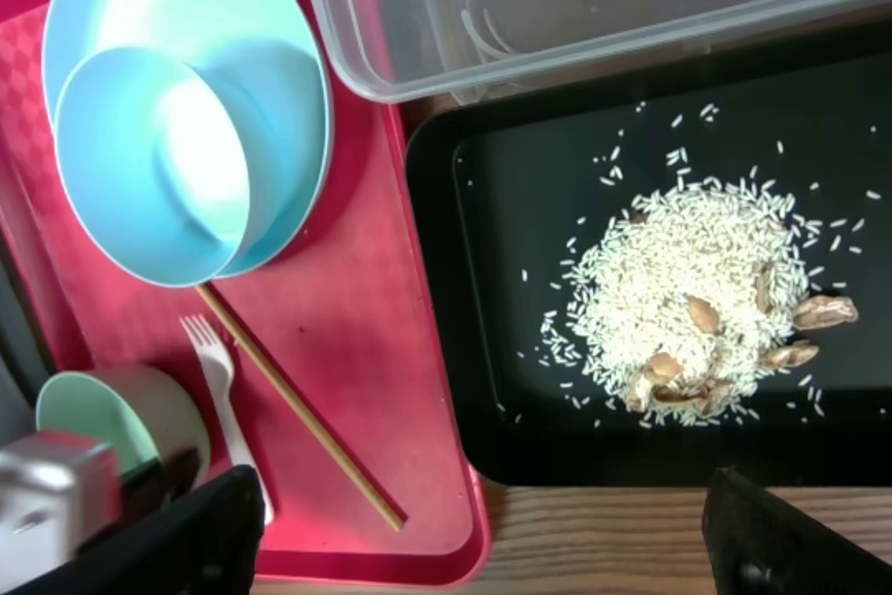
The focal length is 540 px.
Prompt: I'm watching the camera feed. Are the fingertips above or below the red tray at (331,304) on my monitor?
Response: The fingertips appear below the red tray at (331,304) in the camera image.

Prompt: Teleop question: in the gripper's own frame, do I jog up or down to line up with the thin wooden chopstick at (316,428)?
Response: To aim directly at the thin wooden chopstick at (316,428), the end effector must shift, in its own frame, down.

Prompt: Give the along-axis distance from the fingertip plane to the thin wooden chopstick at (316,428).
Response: Around 20.6 cm to go.

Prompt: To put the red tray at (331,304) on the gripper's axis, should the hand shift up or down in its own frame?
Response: For pointing at the red tray at (331,304), the required vertical shift in gripper coordinates is down.

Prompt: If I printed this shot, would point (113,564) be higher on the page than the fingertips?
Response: No.

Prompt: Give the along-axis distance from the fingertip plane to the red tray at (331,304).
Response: Around 21.4 cm to go.

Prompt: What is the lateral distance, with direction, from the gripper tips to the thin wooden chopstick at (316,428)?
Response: For the thin wooden chopstick at (316,428): 10.8 cm to the left.

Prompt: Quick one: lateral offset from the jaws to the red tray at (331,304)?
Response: From here, 9.1 cm to the left.

